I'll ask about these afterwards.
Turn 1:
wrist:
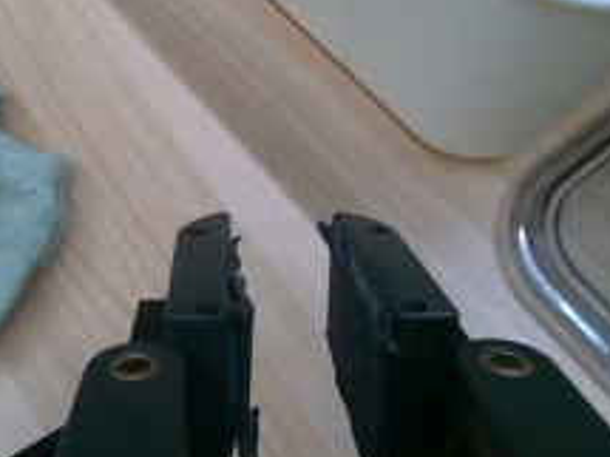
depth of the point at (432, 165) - 199 millimeters.
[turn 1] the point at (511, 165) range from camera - 201 millimeters.
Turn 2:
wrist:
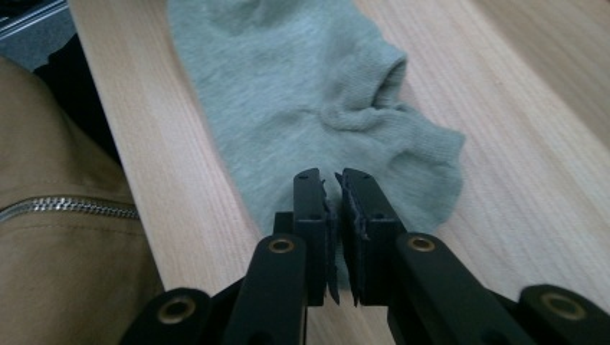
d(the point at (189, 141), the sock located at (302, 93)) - 55 millimeters.
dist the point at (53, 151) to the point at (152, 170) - 66 millimeters.
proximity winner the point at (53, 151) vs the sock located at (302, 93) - The sock located at (302, 93).
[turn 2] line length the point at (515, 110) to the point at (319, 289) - 112 millimeters.
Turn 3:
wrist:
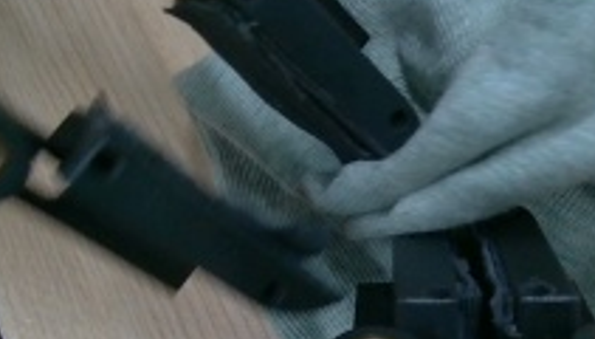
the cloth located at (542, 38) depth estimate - 71 millimeters.
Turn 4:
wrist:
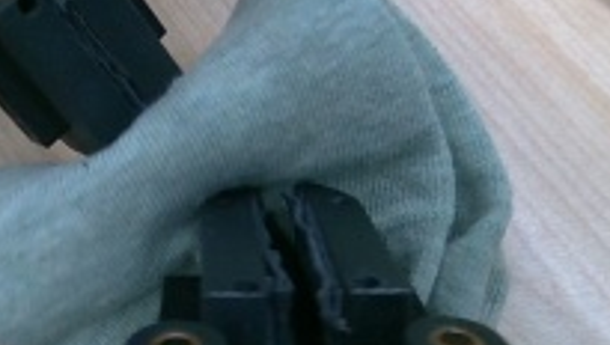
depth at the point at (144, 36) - 98 millimeters.
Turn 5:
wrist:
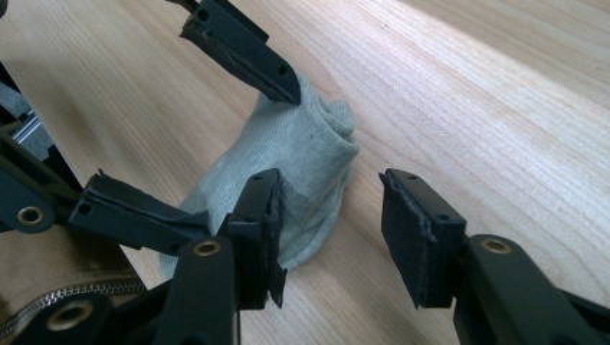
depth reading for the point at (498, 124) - 120 millimeters.
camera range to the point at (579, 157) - 110 millimeters.
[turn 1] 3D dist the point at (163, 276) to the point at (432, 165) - 90 millimeters.
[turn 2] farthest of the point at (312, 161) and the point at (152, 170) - The point at (152, 170).
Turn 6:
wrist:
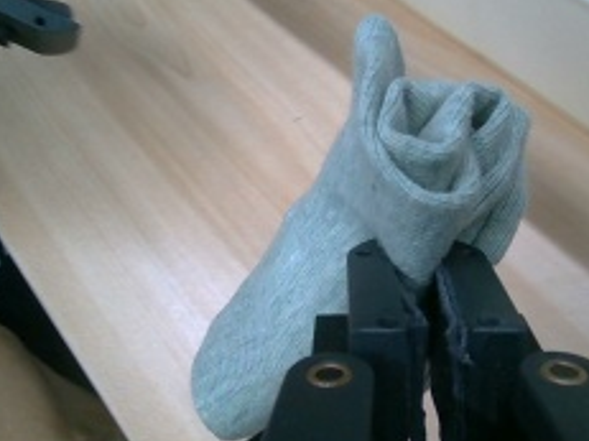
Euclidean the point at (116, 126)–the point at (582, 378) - 276 millimeters.
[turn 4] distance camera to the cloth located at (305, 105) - 85 millimeters.
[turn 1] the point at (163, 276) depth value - 175 millimeters.
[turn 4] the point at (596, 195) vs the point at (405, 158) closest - The point at (405, 158).
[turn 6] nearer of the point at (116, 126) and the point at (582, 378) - The point at (582, 378).
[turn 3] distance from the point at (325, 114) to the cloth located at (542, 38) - 30 millimeters.
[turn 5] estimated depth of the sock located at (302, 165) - 93 millimeters.
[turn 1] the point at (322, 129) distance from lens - 200 millimeters.
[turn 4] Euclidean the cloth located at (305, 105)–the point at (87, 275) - 37 millimeters.
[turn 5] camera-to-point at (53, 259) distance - 167 millimeters.
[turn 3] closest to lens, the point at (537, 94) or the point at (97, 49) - The point at (537, 94).
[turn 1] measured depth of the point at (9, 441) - 153 millimeters.
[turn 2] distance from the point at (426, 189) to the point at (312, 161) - 39 millimeters.
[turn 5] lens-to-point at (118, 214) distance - 93 millimeters.
